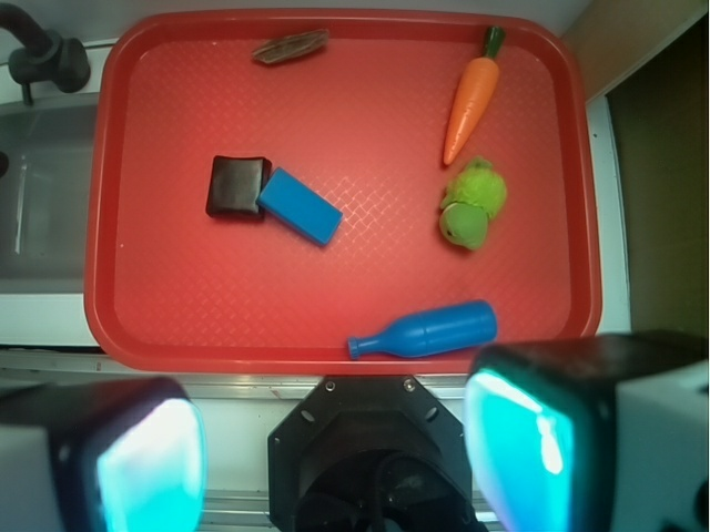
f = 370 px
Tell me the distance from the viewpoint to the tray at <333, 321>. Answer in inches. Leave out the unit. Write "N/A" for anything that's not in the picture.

12.0

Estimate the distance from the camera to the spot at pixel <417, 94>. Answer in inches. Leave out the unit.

12.7

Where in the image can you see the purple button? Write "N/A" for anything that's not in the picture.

N/A

